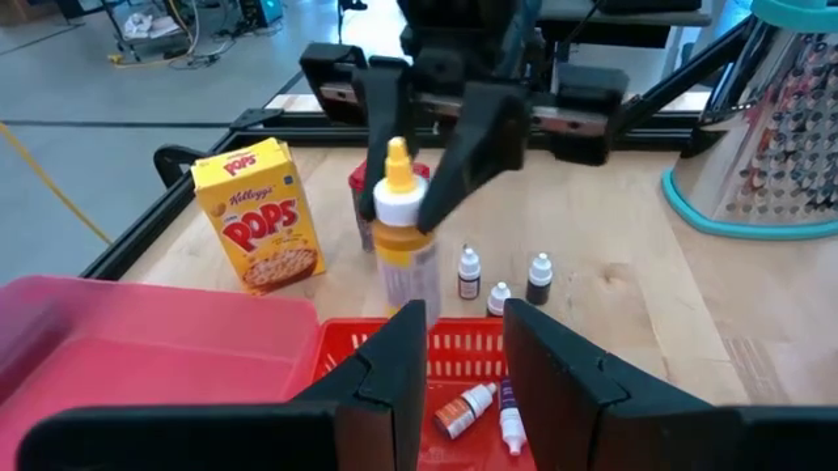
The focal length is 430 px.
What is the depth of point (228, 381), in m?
0.316
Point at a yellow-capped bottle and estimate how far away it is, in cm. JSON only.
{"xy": [406, 247], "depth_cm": 21.0}
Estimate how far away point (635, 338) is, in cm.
31.9
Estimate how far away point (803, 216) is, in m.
0.376
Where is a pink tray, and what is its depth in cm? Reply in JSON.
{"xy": [123, 344], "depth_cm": 34.7}
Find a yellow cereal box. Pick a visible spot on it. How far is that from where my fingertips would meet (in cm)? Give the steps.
Where the fingertips would meet: pixel (462, 314), depth: about 11.0 cm
Yellow cereal box: pixel (249, 185), depth: about 31.3 cm
Forward = object depth - fingertip depth = 31.3 - 11.0 = 20.3 cm
Right of the fingertips: about -13.8 cm
Down from the fingertips: about -6.0 cm
Total distance = sqrt(forward^2 + right^2 + down^2) = sqrt(20.3^2 + (-13.8)^2 + (-6.0)^2) = 25.3 cm
